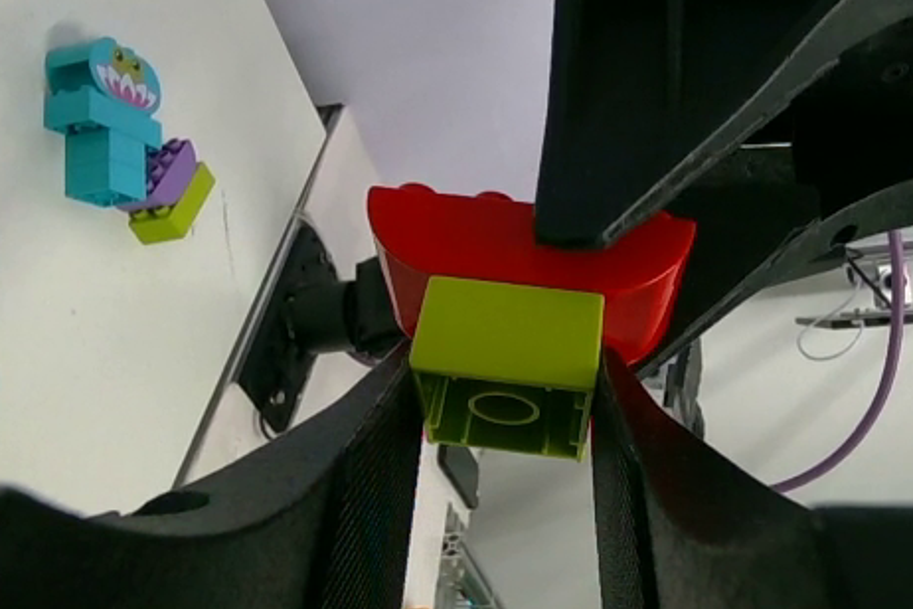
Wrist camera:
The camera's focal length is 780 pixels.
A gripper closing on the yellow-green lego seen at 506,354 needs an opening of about 3.1 centimeters.
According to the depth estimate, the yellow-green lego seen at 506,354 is 12.9 centimeters from the camera.
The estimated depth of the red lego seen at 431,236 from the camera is 14.4 centimeters.
